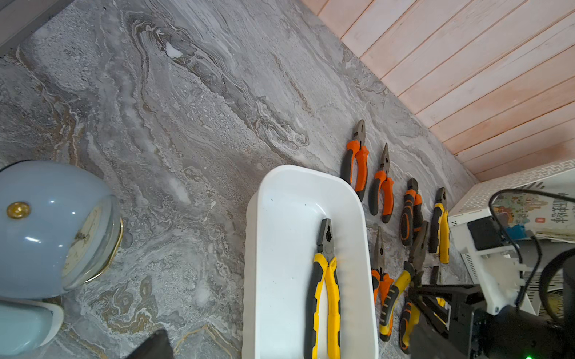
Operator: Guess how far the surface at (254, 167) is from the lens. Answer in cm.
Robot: 34.3 cm
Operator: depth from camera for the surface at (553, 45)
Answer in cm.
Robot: 48.3 cm
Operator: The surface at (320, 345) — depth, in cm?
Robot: 29.1 cm
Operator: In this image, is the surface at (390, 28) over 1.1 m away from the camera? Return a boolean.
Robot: false
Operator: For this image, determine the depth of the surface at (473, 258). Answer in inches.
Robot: 10.2 in
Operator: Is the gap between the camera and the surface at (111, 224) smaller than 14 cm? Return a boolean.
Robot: false
